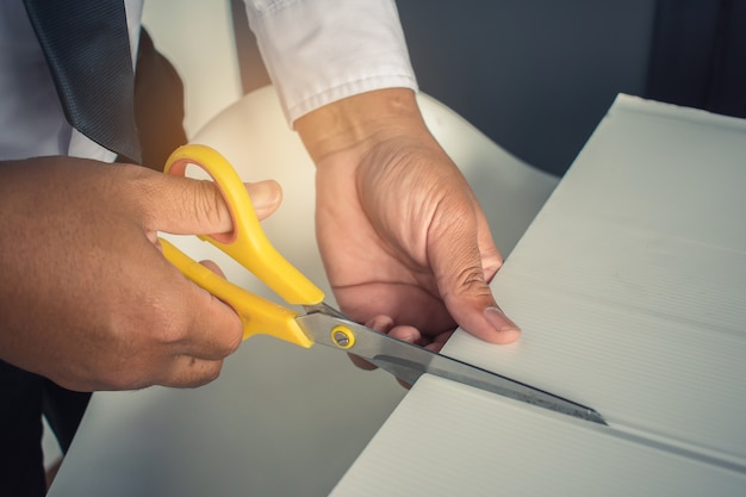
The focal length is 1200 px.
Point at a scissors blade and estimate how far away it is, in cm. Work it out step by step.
Position in the image: (429, 362)
Edge pixels: (296, 320), (603, 420)
Span in pixels = sqrt((603 - 296)^2 + (420 - 320)^2) = 323 px
Real span ≈ 12.7 cm
Depth = focal length * real span / span in pixels = 1200 * 12.7 / 323 = 47.2 cm
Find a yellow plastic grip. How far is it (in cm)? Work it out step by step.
Position in the image: (246, 228)
Edge pixels: (185, 146), (302, 304)
Span in pixels = sqrt((302 - 185)^2 + (304 - 146)^2) = 197 px
Real span ≈ 7.8 cm
Depth = focal length * real span / span in pixels = 1200 * 7.8 / 197 = 47.5 cm
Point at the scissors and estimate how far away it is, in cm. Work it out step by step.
Position in the image: (314, 298)
Edge pixels: (167, 173), (603, 423)
Span in pixels = sqrt((603 - 167)^2 + (423 - 173)^2) = 503 px
Real span ≈ 20.1 cm
Depth = focal length * real span / span in pixels = 1200 * 20.1 / 503 = 48.0 cm
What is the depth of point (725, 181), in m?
0.559
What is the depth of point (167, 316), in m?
0.453
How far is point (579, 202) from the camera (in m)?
0.550
